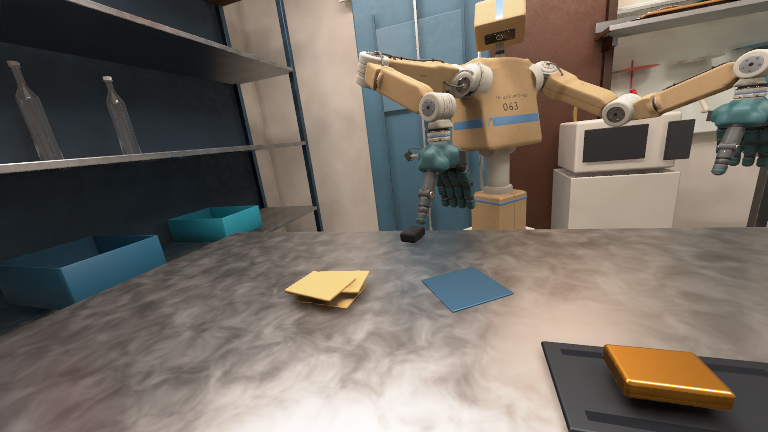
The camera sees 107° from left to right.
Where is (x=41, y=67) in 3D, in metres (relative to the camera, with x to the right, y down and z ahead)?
(-1.648, -0.715, 1.368)

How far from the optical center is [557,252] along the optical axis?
0.675m

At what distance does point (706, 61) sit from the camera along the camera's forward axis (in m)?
1.871

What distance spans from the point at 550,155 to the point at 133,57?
2803 mm

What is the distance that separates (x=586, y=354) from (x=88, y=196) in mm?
2192

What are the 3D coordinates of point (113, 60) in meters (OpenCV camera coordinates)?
(-1.509, -0.867, 1.586)

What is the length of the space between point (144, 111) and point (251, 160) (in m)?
0.861

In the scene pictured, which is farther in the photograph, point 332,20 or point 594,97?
point 332,20

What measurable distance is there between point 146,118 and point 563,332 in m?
2.381

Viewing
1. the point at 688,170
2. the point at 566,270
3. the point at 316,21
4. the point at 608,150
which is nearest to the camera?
the point at 566,270

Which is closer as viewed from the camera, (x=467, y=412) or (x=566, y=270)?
(x=467, y=412)

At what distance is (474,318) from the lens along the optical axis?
18.68 inches

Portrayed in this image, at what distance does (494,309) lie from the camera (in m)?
0.492

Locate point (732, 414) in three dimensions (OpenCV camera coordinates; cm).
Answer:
(33.6, 19.2, 27.4)

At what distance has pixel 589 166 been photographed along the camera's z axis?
1802 mm

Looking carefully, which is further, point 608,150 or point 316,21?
point 316,21

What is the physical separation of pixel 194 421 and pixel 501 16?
136.8 cm

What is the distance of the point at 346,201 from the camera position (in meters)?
3.040

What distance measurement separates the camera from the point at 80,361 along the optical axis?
481 millimetres

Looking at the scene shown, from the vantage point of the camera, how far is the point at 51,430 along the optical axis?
0.356 meters

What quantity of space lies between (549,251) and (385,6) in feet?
5.658

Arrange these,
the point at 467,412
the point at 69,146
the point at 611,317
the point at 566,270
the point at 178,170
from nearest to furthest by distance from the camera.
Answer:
the point at 467,412 → the point at 611,317 → the point at 566,270 → the point at 69,146 → the point at 178,170

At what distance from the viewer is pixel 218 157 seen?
2.302 meters
